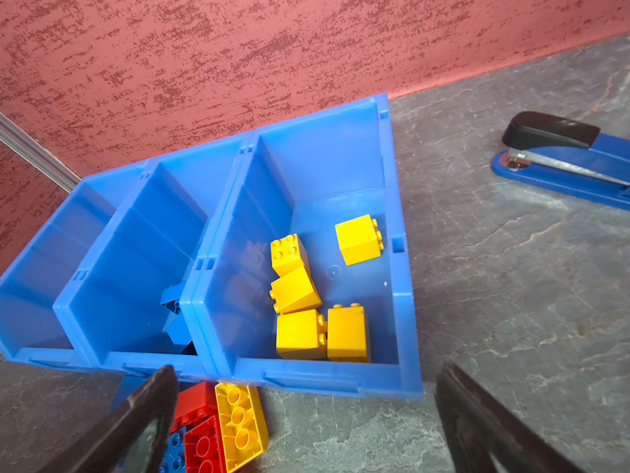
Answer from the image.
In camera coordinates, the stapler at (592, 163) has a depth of 24.2 cm.
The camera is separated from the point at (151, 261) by 30.3 cm.
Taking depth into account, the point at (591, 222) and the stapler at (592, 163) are 4.9 cm apart.
